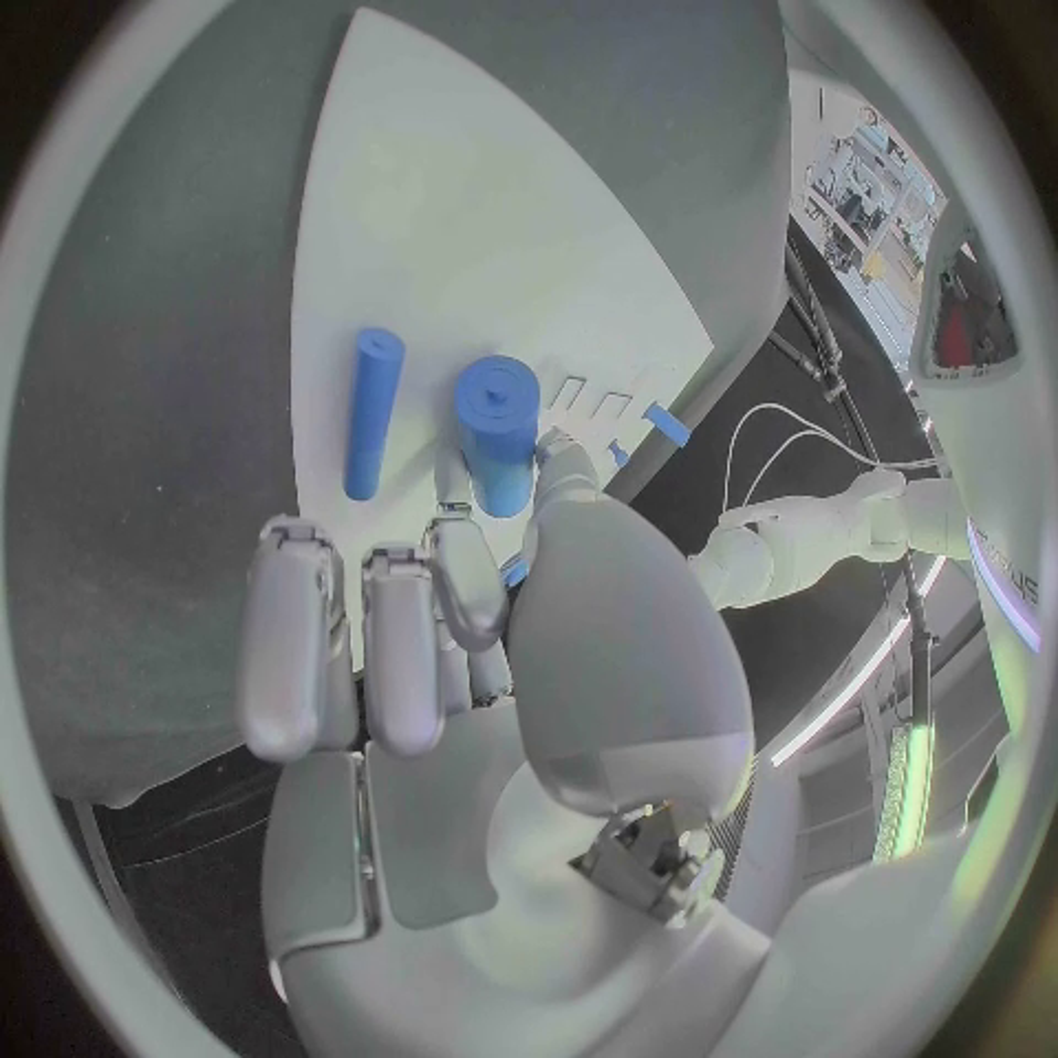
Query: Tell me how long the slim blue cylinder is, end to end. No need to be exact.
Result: 5 cm
